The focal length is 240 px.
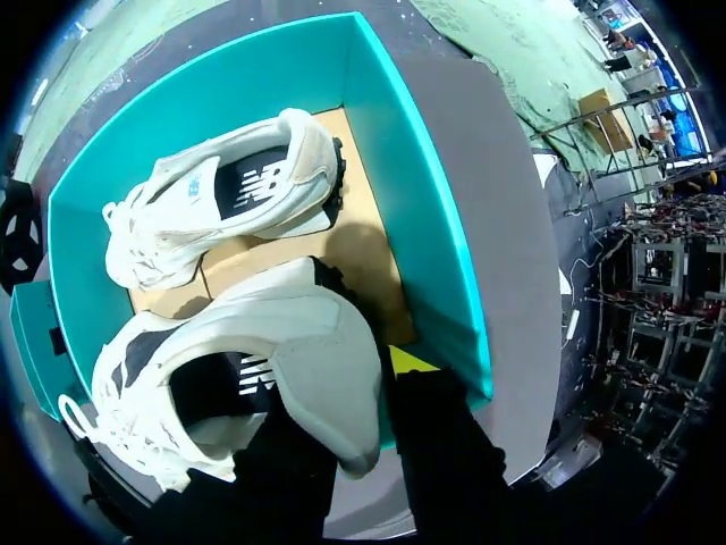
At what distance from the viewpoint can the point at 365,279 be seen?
252mm

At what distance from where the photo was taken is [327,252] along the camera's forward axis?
244 millimetres

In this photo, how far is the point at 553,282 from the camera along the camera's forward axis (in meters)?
0.312

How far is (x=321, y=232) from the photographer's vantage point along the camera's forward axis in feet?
0.795

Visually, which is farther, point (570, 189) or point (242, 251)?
point (570, 189)

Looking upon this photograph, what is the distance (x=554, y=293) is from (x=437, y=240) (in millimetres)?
328

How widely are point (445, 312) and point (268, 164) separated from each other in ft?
0.624

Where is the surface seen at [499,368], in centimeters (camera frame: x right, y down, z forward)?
(19.8, 16.2, 29.9)

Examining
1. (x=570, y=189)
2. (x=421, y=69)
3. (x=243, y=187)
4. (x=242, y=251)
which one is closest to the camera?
(x=243, y=187)

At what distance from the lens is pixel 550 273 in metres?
0.309

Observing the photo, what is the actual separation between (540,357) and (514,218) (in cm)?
24.8

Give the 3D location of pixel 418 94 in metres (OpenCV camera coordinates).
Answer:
(0.065, -0.219, 0.258)

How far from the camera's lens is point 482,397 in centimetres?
13.3

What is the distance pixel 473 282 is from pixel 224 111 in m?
0.248

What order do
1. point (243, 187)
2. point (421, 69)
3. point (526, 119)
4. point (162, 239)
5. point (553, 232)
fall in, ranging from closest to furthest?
point (162, 239)
point (243, 187)
point (421, 69)
point (553, 232)
point (526, 119)

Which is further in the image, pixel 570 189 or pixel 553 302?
pixel 570 189

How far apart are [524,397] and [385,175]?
1.439ft

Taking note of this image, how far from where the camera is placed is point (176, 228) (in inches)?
4.55

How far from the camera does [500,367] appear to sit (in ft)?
0.980

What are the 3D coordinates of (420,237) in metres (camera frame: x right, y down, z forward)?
(0.036, -0.016, 0.166)

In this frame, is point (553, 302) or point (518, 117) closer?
point (553, 302)

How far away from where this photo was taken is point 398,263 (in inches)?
9.77

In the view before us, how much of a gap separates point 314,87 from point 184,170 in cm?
14.3
